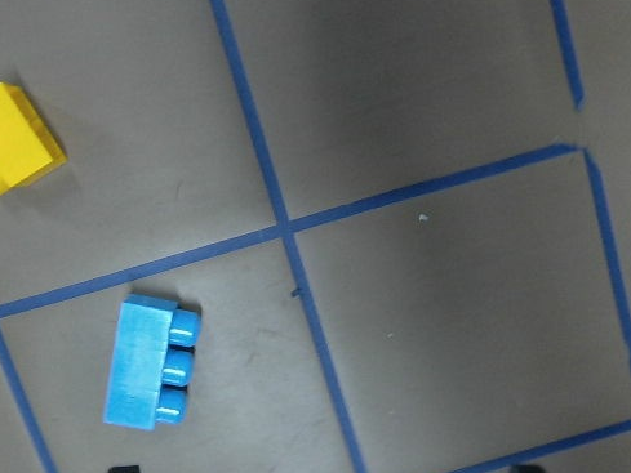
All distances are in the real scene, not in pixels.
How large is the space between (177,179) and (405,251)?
18.4 cm

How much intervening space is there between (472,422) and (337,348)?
0.424 ft

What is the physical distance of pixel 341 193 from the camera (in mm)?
460

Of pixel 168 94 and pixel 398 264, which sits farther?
pixel 398 264

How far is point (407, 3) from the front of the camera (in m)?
0.448

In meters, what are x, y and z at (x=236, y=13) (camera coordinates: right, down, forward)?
(-0.058, -0.162, 0.438)

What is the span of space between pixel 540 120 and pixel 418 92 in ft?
0.315

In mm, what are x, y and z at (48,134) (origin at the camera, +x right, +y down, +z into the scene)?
(-195, -74, 429)

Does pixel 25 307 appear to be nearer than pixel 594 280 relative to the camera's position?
Yes

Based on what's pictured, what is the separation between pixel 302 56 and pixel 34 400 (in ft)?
1.112

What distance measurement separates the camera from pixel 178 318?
17.58 inches

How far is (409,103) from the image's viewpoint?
45.7cm

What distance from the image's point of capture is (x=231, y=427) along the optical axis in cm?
47.5

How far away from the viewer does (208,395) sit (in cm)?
47.0

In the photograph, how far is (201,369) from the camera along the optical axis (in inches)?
18.41

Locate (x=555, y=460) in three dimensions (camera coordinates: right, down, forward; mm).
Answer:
(200, 188, 503)

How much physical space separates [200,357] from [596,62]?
37.8 cm

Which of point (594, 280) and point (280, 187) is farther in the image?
point (594, 280)

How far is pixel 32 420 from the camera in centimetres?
46.0

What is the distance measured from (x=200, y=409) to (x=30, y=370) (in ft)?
0.450

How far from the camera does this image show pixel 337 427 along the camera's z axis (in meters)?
0.482
